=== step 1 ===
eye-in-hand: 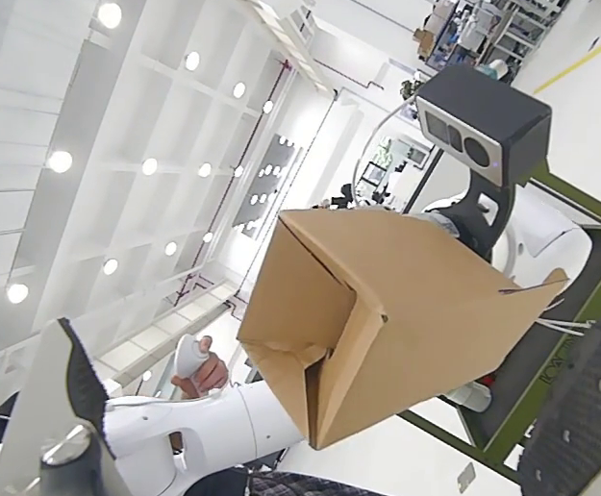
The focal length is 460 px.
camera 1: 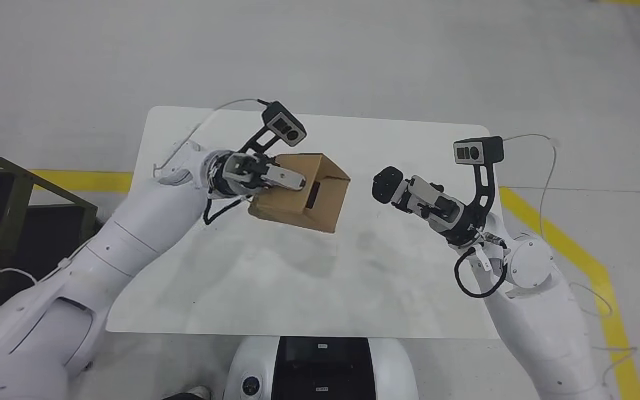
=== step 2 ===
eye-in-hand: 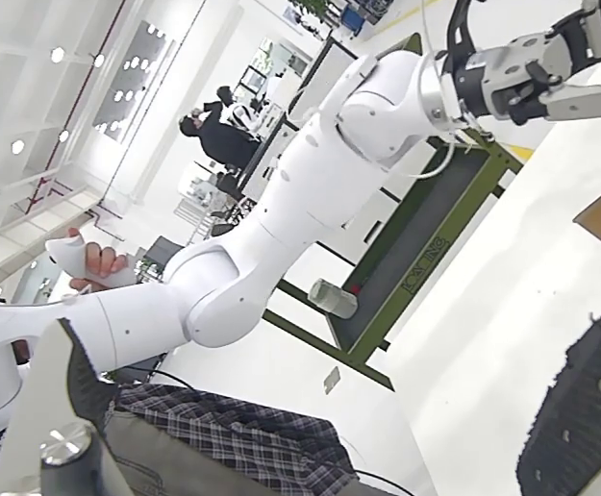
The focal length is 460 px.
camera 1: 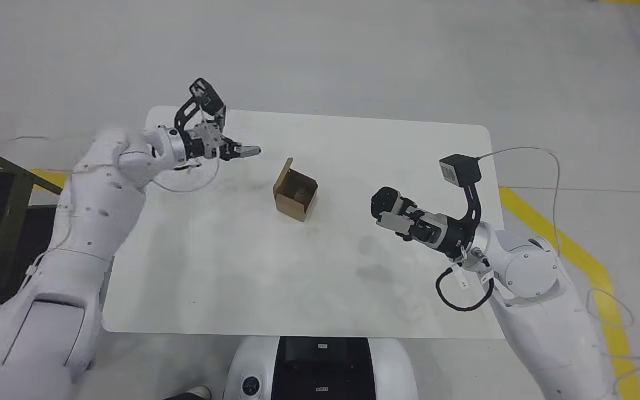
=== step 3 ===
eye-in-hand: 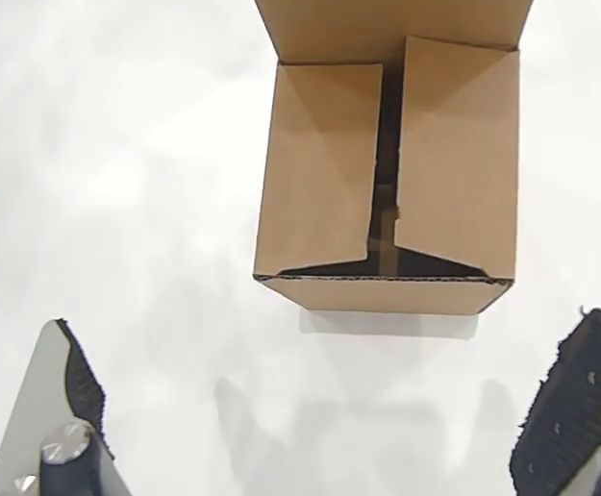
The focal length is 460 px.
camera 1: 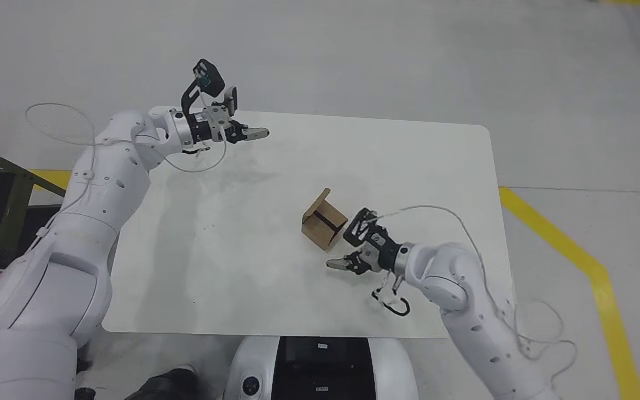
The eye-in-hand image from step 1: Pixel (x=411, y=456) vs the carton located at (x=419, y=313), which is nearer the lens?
carton located at (x=419, y=313)
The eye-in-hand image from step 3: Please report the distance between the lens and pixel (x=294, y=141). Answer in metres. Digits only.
0.16
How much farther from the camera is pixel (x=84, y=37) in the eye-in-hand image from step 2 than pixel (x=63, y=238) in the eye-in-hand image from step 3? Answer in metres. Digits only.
5.51
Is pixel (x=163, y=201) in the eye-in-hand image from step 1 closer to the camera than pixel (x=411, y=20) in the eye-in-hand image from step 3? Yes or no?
no
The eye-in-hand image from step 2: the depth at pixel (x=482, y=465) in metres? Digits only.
0.47
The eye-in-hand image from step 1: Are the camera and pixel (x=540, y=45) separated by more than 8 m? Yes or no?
no
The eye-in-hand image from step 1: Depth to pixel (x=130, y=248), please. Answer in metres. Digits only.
5.76
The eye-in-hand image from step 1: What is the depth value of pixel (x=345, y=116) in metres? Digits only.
6.27
